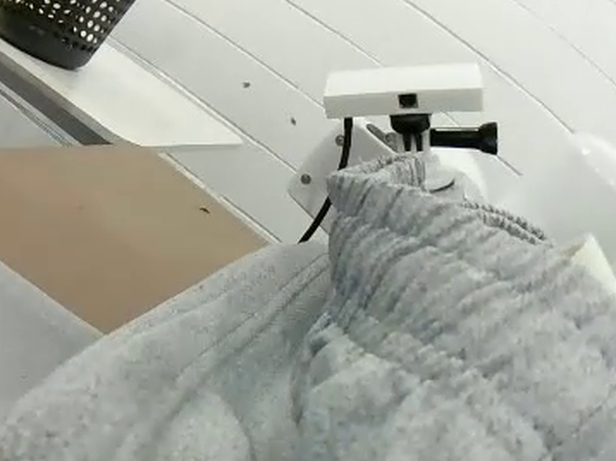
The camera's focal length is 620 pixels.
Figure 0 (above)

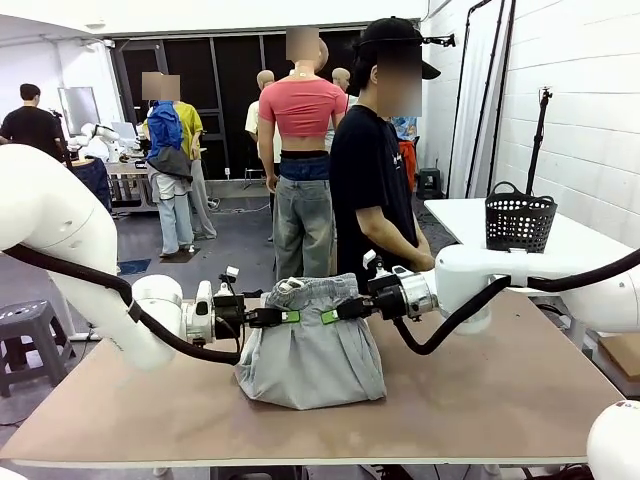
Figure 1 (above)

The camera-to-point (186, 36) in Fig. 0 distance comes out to 1.84 m.
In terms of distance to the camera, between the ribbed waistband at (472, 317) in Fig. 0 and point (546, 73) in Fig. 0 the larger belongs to point (546, 73) in Fig. 0.
